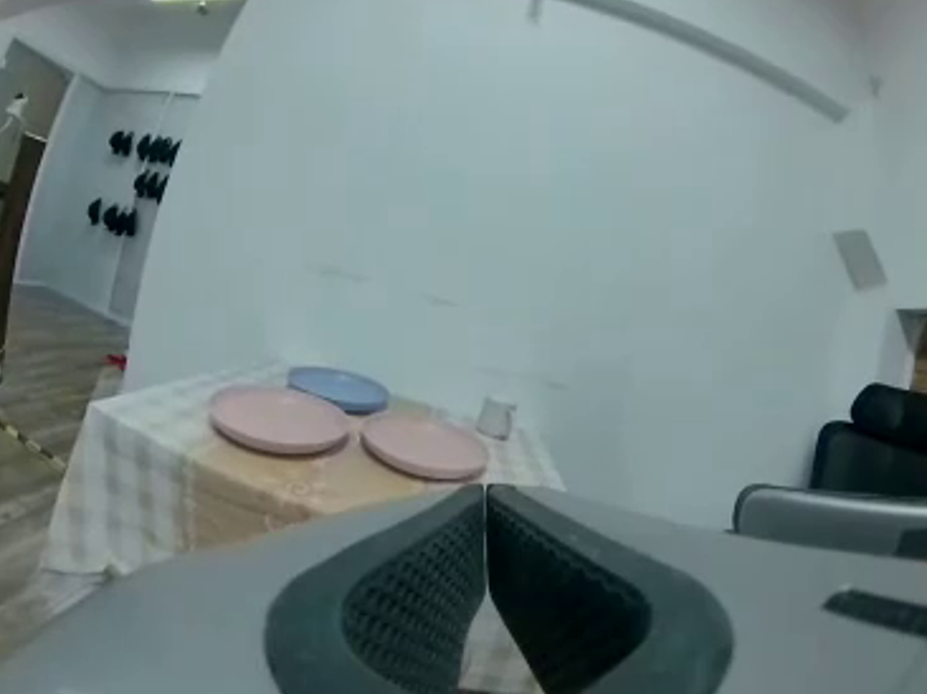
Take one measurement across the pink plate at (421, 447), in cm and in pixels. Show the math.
Actual span ~ 22.8 cm
Edges: (366, 428), (484, 467)
Span in the image = sqrt((484 - 366)**2 + (467 - 428)**2) = 124 px
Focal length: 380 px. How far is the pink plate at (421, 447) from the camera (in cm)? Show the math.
Depth = focal length * actual span / span in the image = 380 * 22.8 / 124 = 69.9 cm
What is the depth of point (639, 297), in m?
1.048
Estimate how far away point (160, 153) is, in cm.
307.8
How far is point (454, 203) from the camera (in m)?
1.045
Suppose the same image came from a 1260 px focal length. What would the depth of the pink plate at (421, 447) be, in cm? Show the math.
Depth = focal length * actual span / span in the image = 1260 * 22.8 / 124 = 231.7 cm
